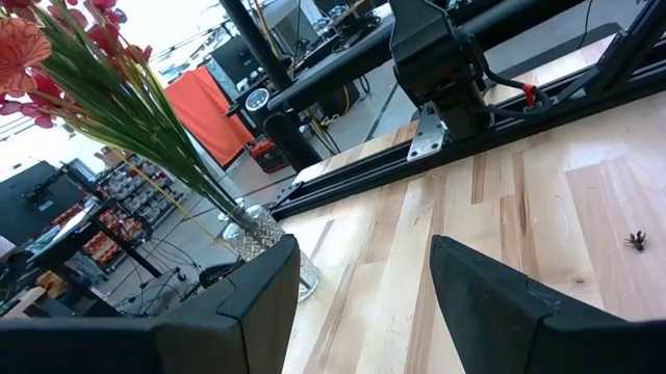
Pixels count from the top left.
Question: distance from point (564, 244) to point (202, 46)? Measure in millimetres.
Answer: 5765

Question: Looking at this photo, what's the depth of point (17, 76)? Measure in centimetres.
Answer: 9.0

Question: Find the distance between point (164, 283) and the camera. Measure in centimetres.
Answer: 308.3

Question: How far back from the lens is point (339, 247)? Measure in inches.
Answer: 17.0

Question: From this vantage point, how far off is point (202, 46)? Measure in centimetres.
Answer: 509.2

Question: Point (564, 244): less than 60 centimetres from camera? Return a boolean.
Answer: True

